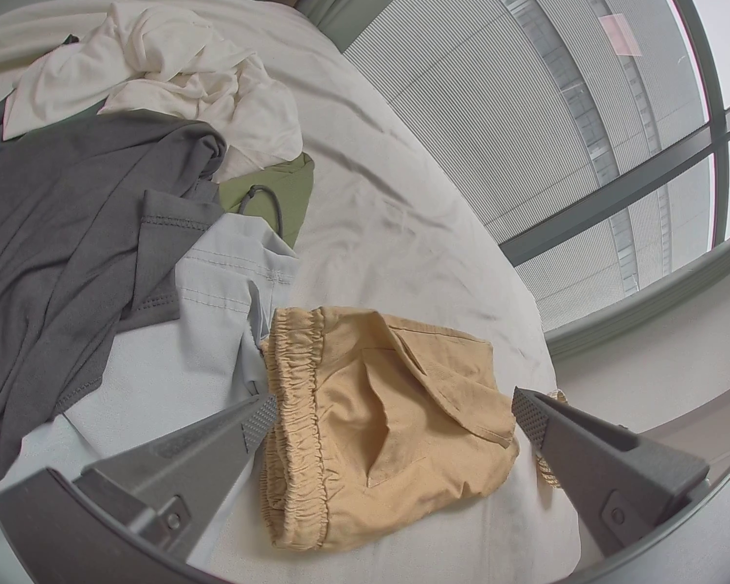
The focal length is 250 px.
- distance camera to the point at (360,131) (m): 0.490
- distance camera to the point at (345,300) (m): 0.280
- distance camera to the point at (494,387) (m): 0.444
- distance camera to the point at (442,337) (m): 0.382
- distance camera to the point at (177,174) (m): 0.144
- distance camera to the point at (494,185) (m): 1.098
